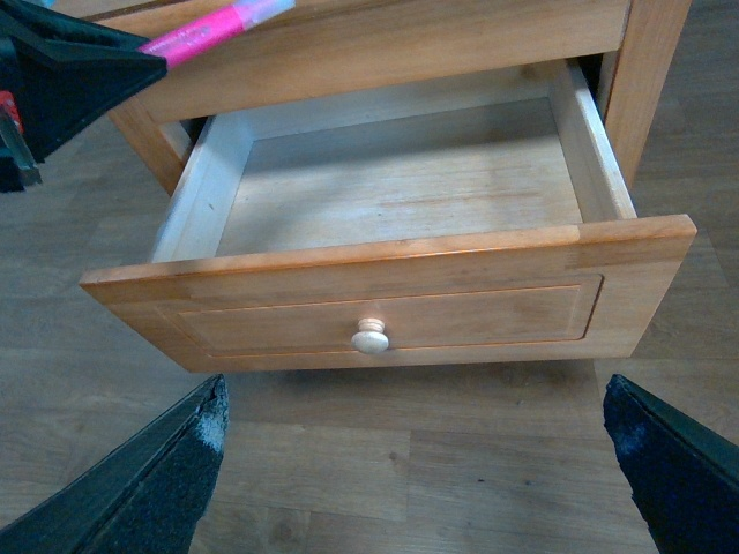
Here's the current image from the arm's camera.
range to the drawer seen at (393,294) = 285 millimetres
measured depth of the surface at (658,256) = 243 millimetres
range the drawer seen at (393,294) to the surface at (658,256) = 147 millimetres
